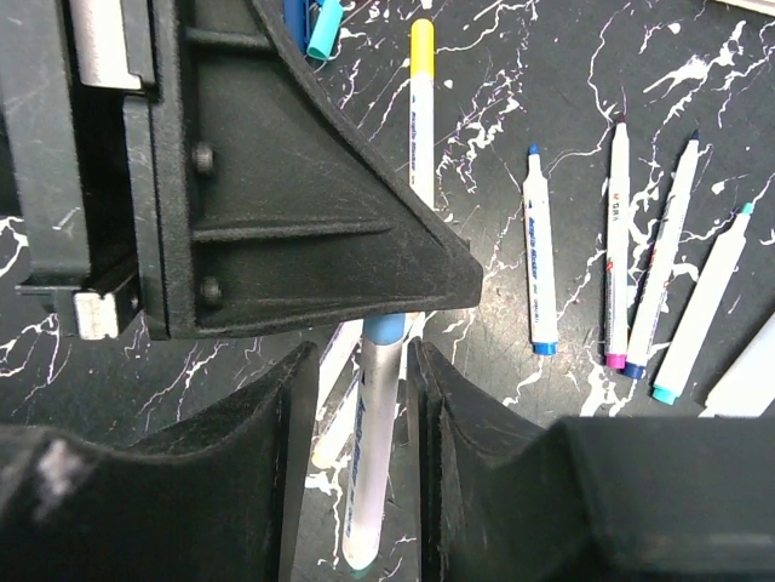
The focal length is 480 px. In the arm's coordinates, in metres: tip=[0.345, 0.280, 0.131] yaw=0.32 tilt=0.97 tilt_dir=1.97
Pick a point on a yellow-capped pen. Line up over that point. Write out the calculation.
Yellow-capped pen: at (420, 85)
Spot straight below the gripper: (364, 348)
Gap right in the image ≈ 0.018 m
Gap up in the image ≈ 0.138 m
Image right, in the arm's axes = (cos(yaw), sin(yaw)) = (cos(0.32), sin(0.32)) = (0.949, 0.315)
Image up, in the arm's axes = (-sin(yaw), cos(yaw)) = (-0.315, 0.949)
Move = gap right · image right + gap up · image up = 0.018 · (0.949, 0.315) + 0.138 · (-0.315, 0.949) = (-0.026, 0.137) m
Target = tip + move = (0.345, 0.280) + (-0.026, 0.137) = (0.319, 0.417) m
Distance to move = √((-0.026)² + 0.137²) = 0.139 m
Lined up to begin with (within 0.02 m)? 0.139 ≥ 0.02, so no
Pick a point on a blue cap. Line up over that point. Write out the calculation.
Blue cap: at (329, 18)
Spot straight below the gripper: (364, 348)
Gap right in the image ≈ -0.032 m
Gap up in the image ≈ 0.178 m
Image right, in the arm's axes = (cos(yaw), sin(yaw)) = (cos(0.32), sin(0.32)) = (0.949, 0.315)
Image up, in the arm's axes = (-sin(yaw), cos(yaw)) = (-0.315, 0.949)
Move = gap right · image right + gap up · image up = -0.032 · (0.949, 0.315) + 0.178 · (-0.315, 0.949) = (-0.086, 0.159) m
Target = tip + move = (0.345, 0.280) + (-0.086, 0.159) = (0.259, 0.439) m
Distance to move = √((-0.086)² + 0.159²) = 0.181 m
Lined up to begin with (within 0.02 m)? 0.181 ≥ 0.02, so no
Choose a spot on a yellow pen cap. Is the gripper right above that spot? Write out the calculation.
Yellow pen cap: at (424, 49)
Spot straight below the gripper: (364, 348)
Gap right in the image ≈ 0.021 m
Gap up in the image ≈ 0.158 m
Image right, in the arm's axes = (cos(yaw), sin(yaw)) = (cos(0.32), sin(0.32)) = (0.949, 0.315)
Image up, in the arm's axes = (-sin(yaw), cos(yaw)) = (-0.315, 0.949)
Move = gap right · image right + gap up · image up = 0.021 · (0.949, 0.315) + 0.158 · (-0.315, 0.949) = (-0.030, 0.157) m
Target = tip + move = (0.345, 0.280) + (-0.030, 0.157) = (0.315, 0.437) m
Distance to move = √((-0.030)² + 0.157²) = 0.160 m
Lined up (within 0.02 m)? 0.160 ≥ 0.02, so no
